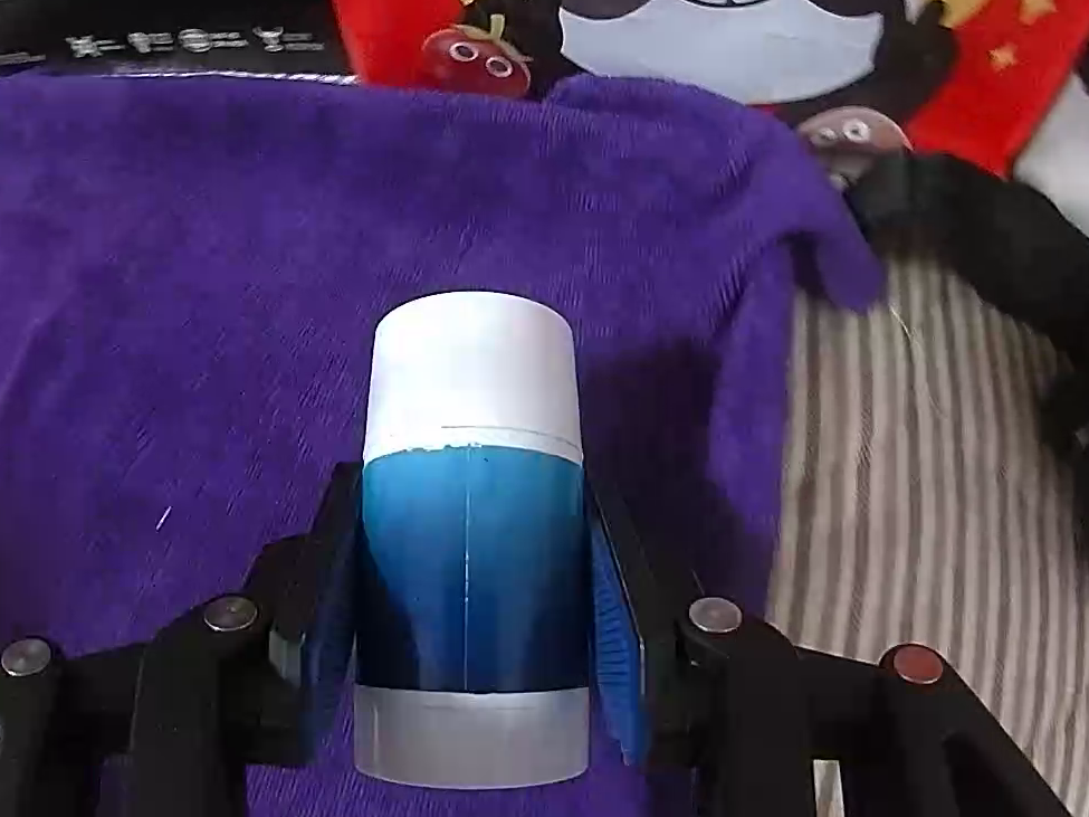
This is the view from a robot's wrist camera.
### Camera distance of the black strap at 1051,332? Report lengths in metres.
approx. 0.157 metres

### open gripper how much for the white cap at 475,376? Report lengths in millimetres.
approx. 32 millimetres

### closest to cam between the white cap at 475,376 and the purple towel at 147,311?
the white cap

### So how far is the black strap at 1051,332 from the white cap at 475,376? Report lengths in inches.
approx. 7.4 inches

